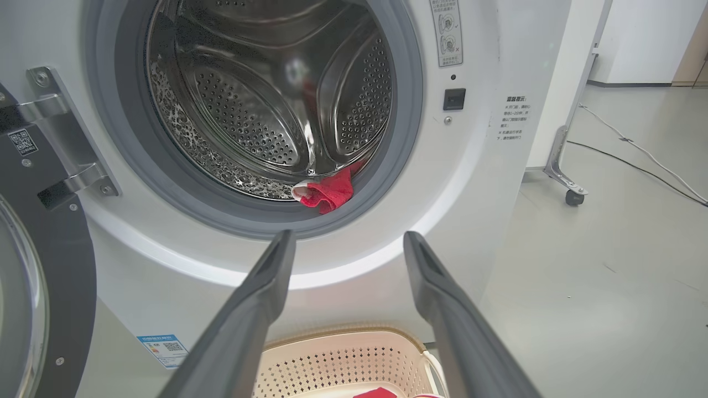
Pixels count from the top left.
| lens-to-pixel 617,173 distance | 114.3 cm |
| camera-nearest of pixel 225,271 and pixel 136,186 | Pixel 136,186 |
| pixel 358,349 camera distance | 44.4 cm |
